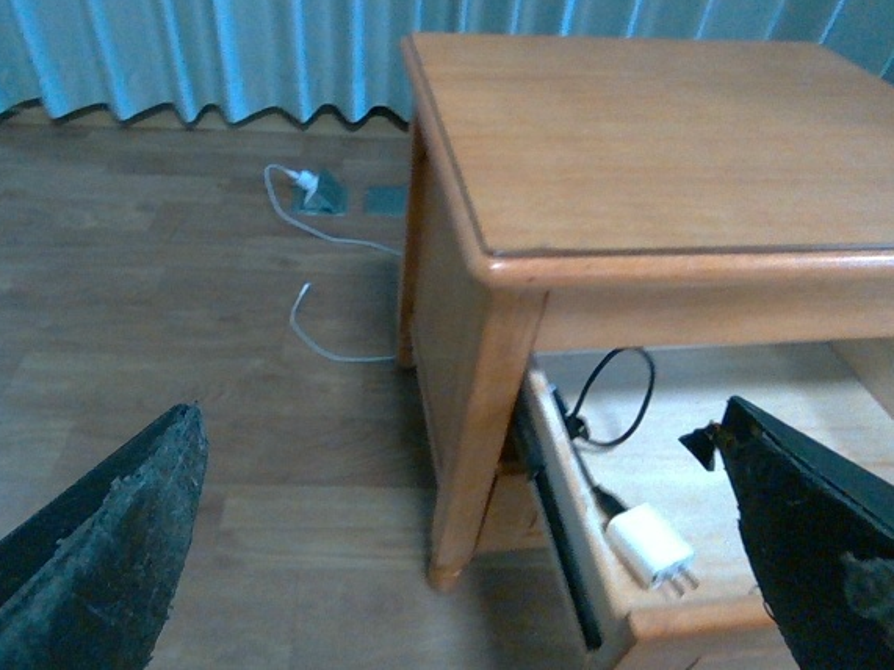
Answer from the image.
Question: For the TCP to reach the white plug at <641, 536>, what translation is needed in the TCP frame?
Answer: right: 16.1 centimeters, then down: 28.6 centimeters, then forward: 21.1 centimeters

Question: How far sideways must you move the gripper to be aligned with the drawer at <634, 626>?
Answer: right: 10.9 centimeters

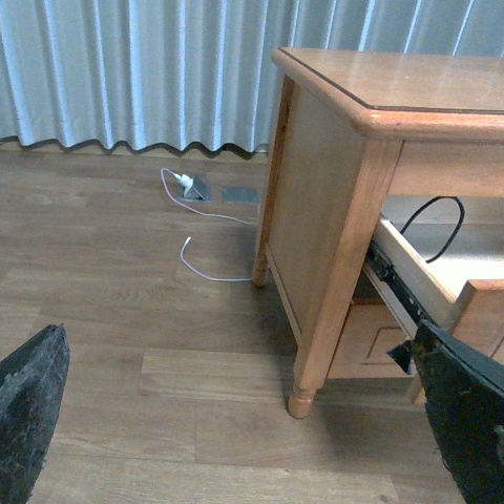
Question: How far sideways must you move the gripper to be aligned with the drawer at <474, 289>?
Answer: right: 20.8 centimeters

